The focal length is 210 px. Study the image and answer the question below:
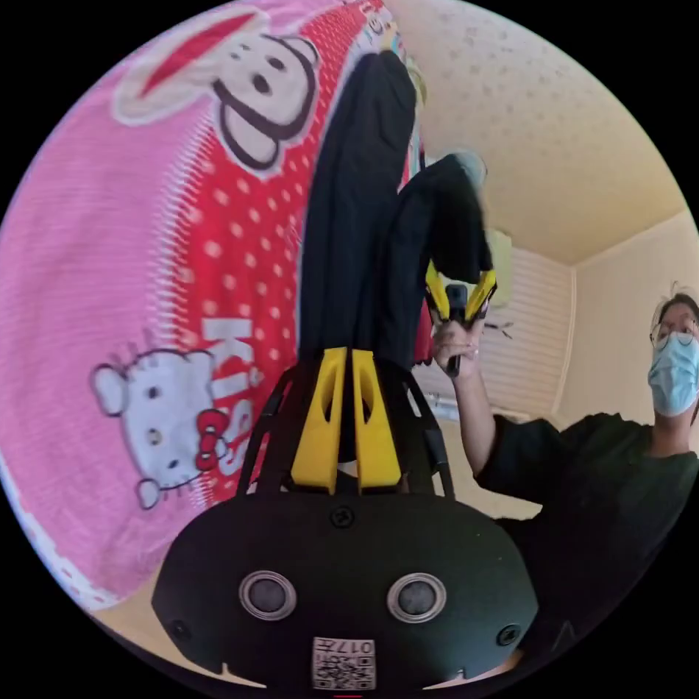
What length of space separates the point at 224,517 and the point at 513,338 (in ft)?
10.014

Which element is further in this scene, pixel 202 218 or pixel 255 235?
pixel 255 235

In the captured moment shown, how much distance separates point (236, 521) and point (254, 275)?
12.3 cm

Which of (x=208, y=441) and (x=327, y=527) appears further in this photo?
(x=208, y=441)

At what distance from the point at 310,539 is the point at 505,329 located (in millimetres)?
2990

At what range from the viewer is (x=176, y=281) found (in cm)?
7.0

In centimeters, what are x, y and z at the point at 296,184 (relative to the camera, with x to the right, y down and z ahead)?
(-4.3, -13.3, 13.3)

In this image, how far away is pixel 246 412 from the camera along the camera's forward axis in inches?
4.72

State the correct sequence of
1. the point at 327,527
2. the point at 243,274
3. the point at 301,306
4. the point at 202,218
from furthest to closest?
1. the point at 301,306
2. the point at 243,274
3. the point at 202,218
4. the point at 327,527

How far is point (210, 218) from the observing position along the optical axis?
79 millimetres

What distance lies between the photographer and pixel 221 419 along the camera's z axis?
0.330 ft

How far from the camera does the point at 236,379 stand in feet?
0.364

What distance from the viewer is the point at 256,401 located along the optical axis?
0.420 ft

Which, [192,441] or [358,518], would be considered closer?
[358,518]

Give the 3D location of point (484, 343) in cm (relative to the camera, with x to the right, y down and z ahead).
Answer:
(174.3, -8.3, 233.6)

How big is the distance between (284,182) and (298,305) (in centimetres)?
9.9

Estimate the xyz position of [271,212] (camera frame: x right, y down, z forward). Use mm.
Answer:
(-53, -93, 117)

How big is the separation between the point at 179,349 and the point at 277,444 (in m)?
0.062

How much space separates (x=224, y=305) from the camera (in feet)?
0.322

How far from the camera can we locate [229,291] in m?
0.100

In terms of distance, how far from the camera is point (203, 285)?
0.276 feet

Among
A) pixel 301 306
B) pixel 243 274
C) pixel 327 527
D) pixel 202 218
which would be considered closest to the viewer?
pixel 327 527

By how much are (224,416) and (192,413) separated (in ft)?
0.071
